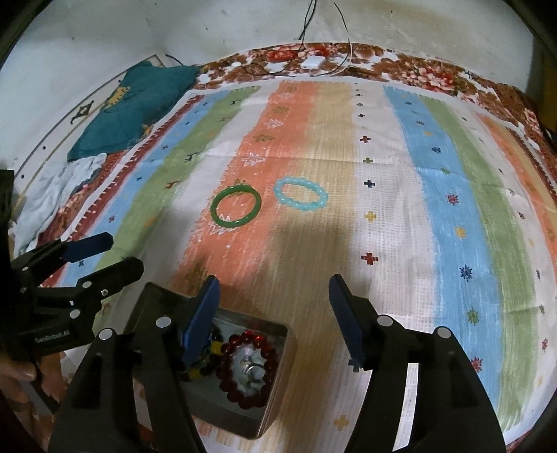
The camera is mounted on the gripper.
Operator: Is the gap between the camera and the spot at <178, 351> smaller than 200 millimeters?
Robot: yes
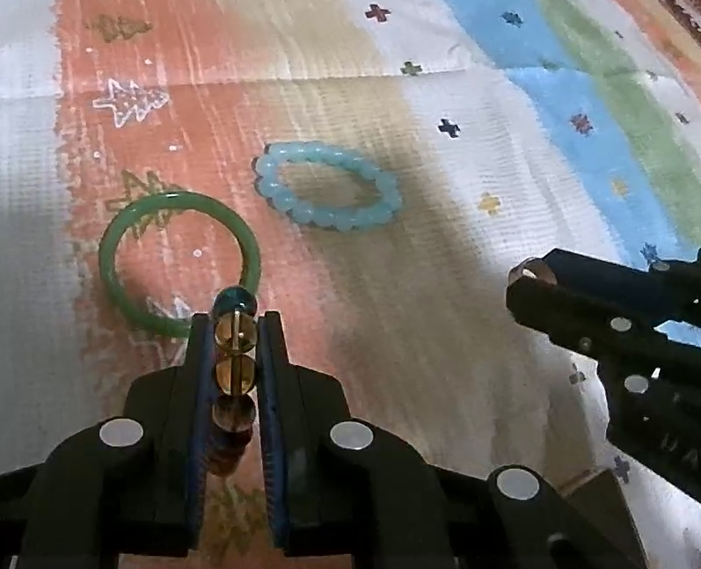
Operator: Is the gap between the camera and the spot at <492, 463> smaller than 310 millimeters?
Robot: yes
